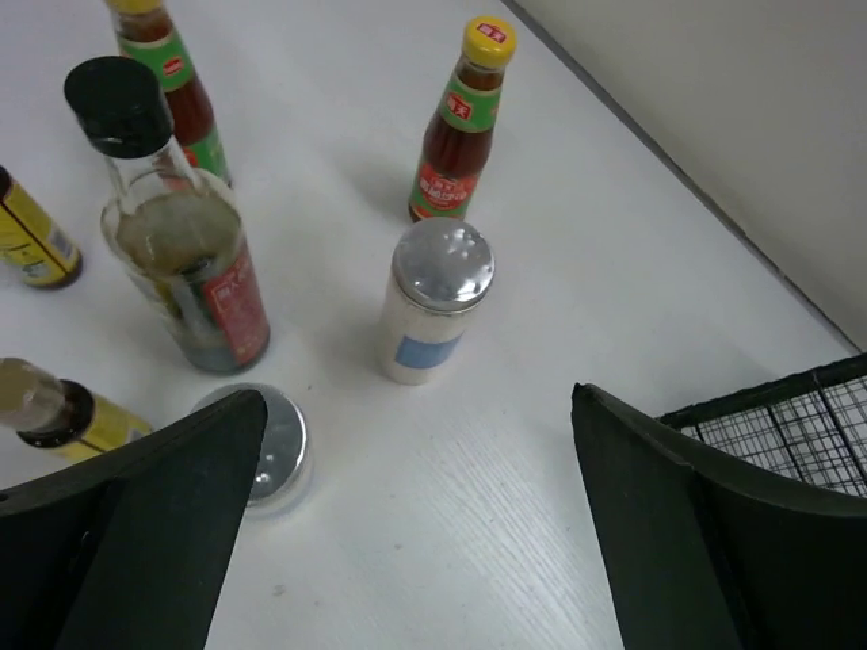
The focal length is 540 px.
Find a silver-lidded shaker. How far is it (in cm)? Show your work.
Pixel: (440, 278)
Endpoints: (389, 281), (469, 321)
Apparent size = √((469 - 389)² + (321 - 281)²) = 89 px
Actual size ≈ 5.3 cm
Distance = focal length × actual size / apparent size = 540 × 5.3 / 89 = 32.2 cm
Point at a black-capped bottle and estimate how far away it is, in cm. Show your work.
Pixel: (172, 226)
Endpoints: (112, 250), (218, 180)
Apparent size = √((218 - 112)² + (250 - 180)²) = 127 px
Actual size ≈ 5.9 cm
Distance = focal length × actual size / apparent size = 540 × 5.9 / 127 = 25.1 cm
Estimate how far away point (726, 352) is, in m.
0.492
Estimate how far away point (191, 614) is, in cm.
10.5
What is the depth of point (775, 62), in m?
0.467
